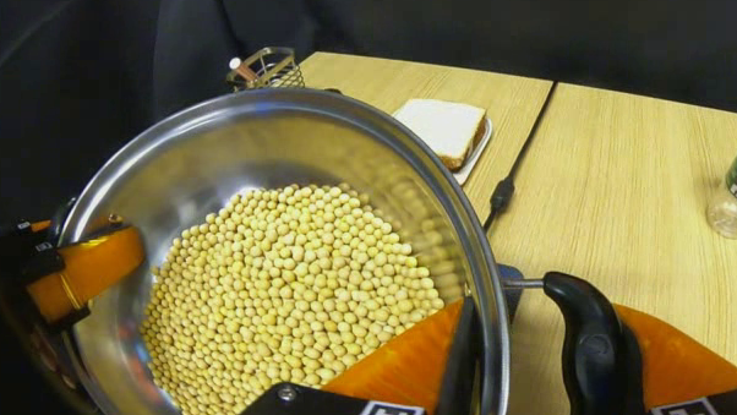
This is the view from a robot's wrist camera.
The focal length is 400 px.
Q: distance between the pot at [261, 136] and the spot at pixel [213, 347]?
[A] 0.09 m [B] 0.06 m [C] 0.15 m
[C]
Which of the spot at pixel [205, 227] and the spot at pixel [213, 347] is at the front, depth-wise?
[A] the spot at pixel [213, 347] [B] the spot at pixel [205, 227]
[A]
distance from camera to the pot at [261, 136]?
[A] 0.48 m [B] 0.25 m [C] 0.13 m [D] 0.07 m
[B]
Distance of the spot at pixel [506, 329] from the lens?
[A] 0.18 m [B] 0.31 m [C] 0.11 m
[C]
